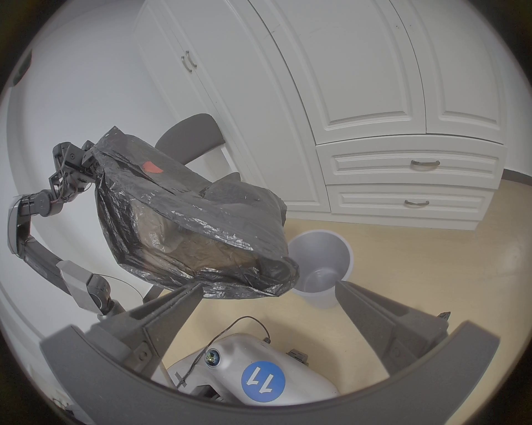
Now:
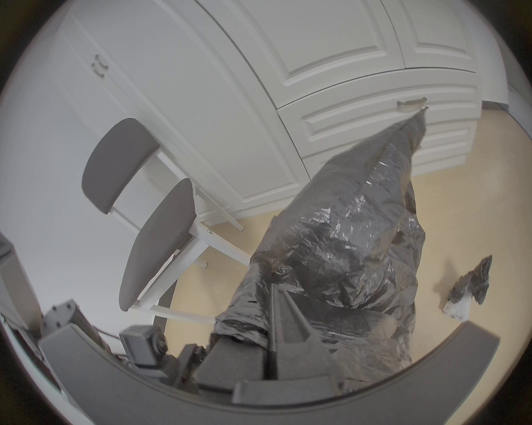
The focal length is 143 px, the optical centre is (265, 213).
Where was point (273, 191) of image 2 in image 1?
[298, 203]
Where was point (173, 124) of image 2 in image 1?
[239, 130]
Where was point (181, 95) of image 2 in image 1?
[251, 113]
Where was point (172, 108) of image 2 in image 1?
[242, 119]
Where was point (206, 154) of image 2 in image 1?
[257, 160]
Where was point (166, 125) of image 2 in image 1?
[234, 130]
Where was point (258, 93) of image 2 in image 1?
[306, 130]
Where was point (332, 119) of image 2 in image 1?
[354, 163]
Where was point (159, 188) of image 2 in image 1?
[211, 171]
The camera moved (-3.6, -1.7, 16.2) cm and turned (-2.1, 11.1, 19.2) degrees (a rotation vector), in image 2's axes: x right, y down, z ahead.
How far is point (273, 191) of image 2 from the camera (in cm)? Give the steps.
In image 1: (298, 203)
Lens distortion: small
Without the rotation = (298, 203) rotated by (2.1, -11.1, -19.2) degrees = (264, 193)
Disparity in x = 264 - 273 = -9 px, too small to triangulate
Depth ≈ 65.0 cm
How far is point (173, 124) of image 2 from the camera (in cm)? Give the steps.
In image 1: (239, 130)
Lens distortion: too large to triangulate
Depth ≈ 40.8 cm
